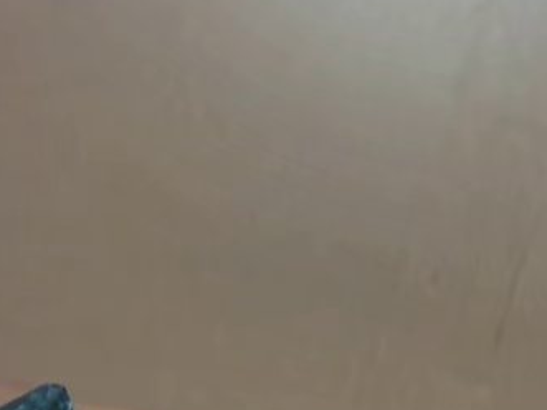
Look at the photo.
> Now find how far point (394,159) is from point (514,247). Report lengths in centimeters. Format: JSON
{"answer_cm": 18.1}
> distance from camera to point (514,247), in centimeters? Format: JSON
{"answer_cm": 61.0}
> Range to point (331,361), in centimeters? Format: JSON
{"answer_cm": 62.3}
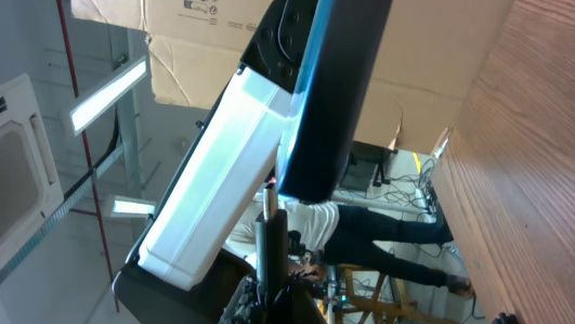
> Now find how far point (36,176) is from point (42,102). Report lengths in centimeters. Format: JSON
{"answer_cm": 127.7}
> distance from camera to point (389,316), in centimeters? Format: JSON
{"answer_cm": 239.0}
> Range to point (75,54), in centimeters? Format: JSON
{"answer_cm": 331.7}
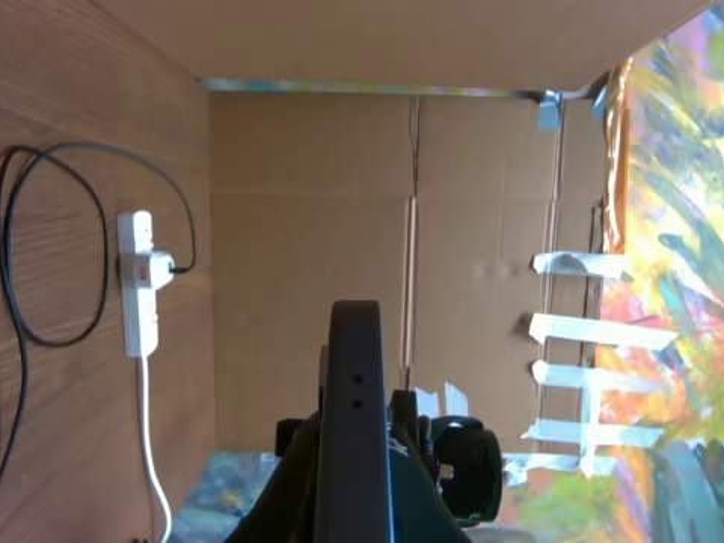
> Now find how far point (480,441) is from point (294,88). Report lengths in centimeters. Format: JSON
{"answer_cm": 88.9}
> distance from camera to point (294,88), in centimeters? Format: JSON
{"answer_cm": 101.9}
> Range to point (423,287), in centimeters? Format: JSON
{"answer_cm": 107.6}
